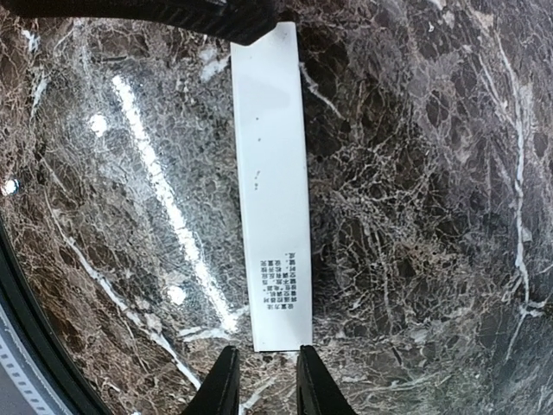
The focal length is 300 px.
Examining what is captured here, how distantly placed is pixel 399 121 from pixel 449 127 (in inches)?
1.20

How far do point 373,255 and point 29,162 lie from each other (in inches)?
8.82

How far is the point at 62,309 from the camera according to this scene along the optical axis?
0.169m

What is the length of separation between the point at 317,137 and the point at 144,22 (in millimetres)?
118

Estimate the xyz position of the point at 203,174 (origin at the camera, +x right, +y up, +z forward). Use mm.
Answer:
(-33, 17, 148)

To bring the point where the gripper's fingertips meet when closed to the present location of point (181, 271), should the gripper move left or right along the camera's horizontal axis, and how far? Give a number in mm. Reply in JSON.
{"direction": "left", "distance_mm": 49}

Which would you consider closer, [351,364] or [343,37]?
[343,37]

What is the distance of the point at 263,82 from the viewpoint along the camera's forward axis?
116 mm

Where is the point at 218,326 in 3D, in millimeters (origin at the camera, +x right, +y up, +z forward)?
(-29, -68, 161)

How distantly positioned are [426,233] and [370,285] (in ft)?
0.137

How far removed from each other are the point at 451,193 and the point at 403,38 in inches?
3.44

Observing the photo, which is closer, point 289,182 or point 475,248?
point 289,182

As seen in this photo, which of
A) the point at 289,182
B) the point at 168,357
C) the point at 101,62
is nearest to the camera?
the point at 289,182

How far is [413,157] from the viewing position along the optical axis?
0.139 m

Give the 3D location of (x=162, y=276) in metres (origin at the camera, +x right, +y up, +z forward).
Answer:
(-0.061, -0.039, 0.158)

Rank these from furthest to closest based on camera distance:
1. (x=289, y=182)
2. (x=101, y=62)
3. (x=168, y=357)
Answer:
(x=168, y=357) → (x=101, y=62) → (x=289, y=182)

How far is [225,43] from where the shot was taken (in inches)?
5.36

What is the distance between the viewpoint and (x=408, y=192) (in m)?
0.142

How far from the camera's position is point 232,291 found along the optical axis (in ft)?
0.514

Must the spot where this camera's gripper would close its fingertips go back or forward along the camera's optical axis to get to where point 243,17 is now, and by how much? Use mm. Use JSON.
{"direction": "back", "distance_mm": 18}

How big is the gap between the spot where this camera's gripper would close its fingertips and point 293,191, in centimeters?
6.6

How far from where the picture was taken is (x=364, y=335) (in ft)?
0.512

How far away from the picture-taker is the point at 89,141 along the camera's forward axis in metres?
0.149

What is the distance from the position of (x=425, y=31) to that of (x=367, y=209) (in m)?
0.105

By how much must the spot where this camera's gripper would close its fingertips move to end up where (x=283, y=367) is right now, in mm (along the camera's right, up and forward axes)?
(9, -45, 69)

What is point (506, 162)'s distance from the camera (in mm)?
135
